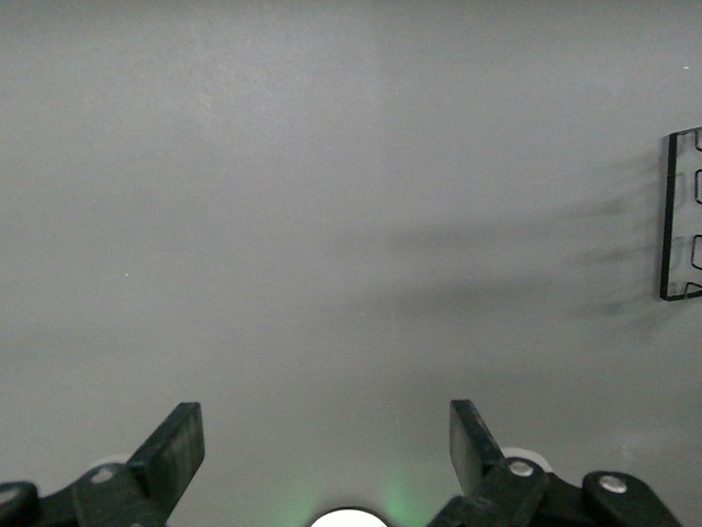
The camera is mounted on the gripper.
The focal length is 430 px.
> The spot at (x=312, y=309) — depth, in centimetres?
59.1
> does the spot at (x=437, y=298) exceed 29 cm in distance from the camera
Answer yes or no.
yes
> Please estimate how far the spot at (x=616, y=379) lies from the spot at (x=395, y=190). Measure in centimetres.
43.8
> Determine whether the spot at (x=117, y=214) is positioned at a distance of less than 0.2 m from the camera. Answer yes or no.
no
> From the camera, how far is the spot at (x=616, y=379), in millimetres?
628
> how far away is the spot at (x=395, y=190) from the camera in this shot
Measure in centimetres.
54.4
